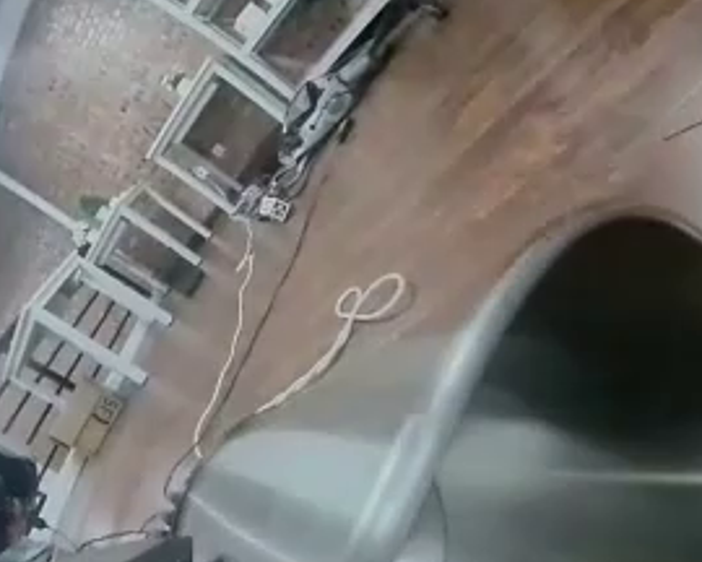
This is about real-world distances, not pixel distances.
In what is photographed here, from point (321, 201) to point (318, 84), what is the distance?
843 mm

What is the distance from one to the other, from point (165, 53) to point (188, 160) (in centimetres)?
76.5

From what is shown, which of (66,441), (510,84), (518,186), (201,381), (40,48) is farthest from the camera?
(40,48)

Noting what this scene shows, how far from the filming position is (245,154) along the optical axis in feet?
9.206

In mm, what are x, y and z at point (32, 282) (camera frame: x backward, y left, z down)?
(-3018, 3034, -121)

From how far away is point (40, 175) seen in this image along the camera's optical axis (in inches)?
103.15

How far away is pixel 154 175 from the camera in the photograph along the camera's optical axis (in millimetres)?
2796

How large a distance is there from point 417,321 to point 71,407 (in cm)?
201.5

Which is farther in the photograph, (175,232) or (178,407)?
(175,232)

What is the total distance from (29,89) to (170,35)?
1.208m

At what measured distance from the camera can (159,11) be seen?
2262 mm

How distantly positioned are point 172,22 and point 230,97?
64.5cm

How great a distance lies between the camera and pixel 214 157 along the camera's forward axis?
9.105ft

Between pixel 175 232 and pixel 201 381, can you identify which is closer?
pixel 201 381

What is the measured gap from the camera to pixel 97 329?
2.769 meters

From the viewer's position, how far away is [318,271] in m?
0.878

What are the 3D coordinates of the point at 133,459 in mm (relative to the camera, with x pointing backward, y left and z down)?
(-1036, 677, 568)

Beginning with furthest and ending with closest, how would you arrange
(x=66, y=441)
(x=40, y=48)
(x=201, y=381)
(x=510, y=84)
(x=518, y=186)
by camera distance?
(x=40, y=48)
(x=66, y=441)
(x=201, y=381)
(x=510, y=84)
(x=518, y=186)

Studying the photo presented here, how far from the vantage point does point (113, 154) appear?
2.664m

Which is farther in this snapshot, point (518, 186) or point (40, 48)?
point (40, 48)

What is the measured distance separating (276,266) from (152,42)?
7.554 feet

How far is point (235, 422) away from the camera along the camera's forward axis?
2.290 feet

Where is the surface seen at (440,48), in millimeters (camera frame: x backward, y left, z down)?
(-1191, -296, -694)
